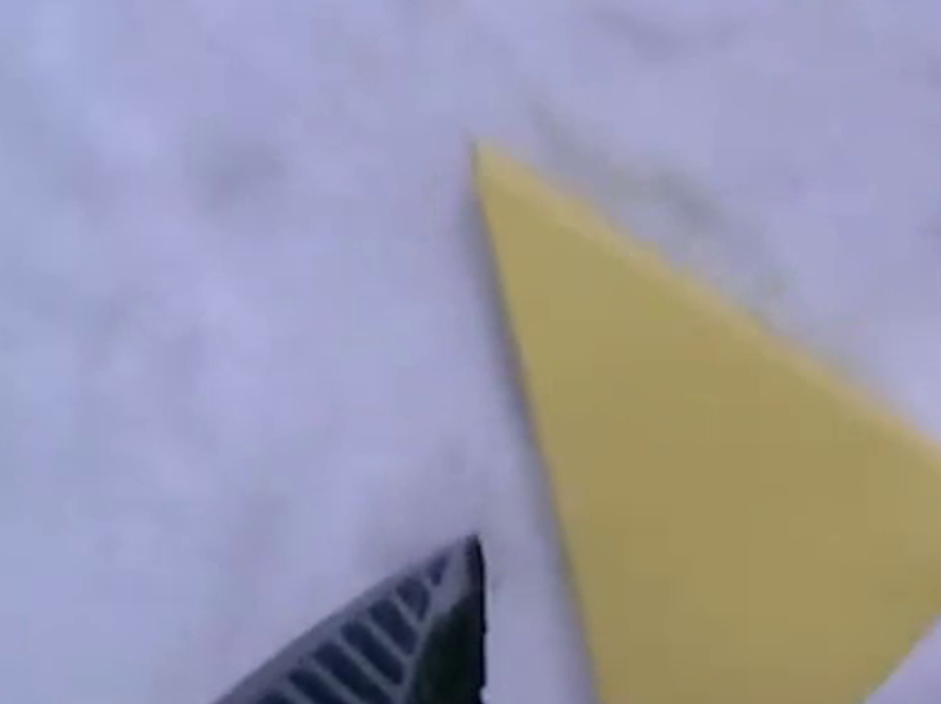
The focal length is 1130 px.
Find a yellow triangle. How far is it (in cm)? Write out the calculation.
Position in the image: (767, 538)
Edges: (562, 537), (935, 449)
Apparent size = √((935 − 562)² + (537 − 449)²) = 383 px
Actual size ≈ 3.9 cm
Depth = focal length × actual size ÷ apparent size = 1130 × 3.9 ÷ 383 = 11.5 cm
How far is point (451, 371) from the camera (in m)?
0.118
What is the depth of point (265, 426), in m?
0.122
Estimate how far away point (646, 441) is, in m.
0.116
